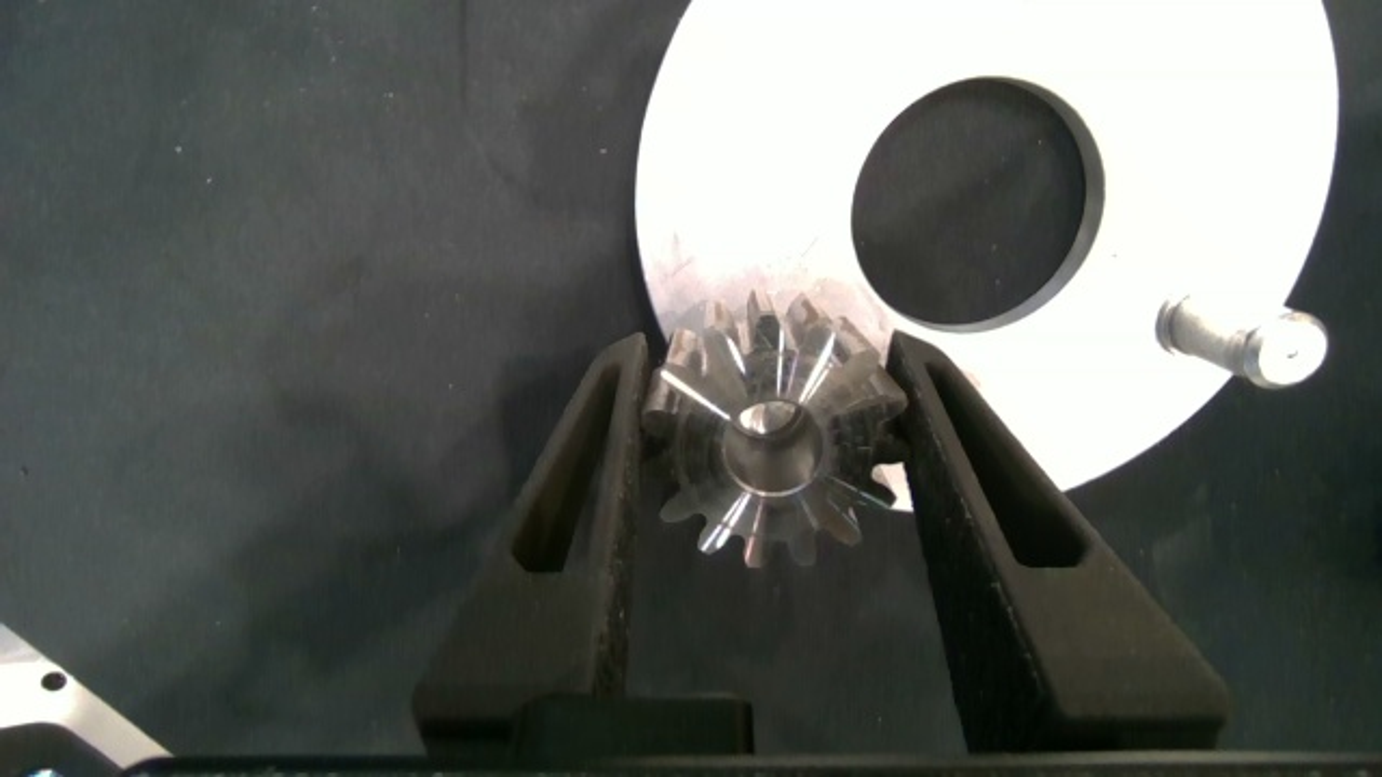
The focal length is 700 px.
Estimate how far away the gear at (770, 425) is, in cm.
11.1
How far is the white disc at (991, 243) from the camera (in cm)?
14.2
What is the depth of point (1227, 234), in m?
0.140
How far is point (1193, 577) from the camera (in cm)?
17.4
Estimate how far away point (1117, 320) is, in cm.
14.7
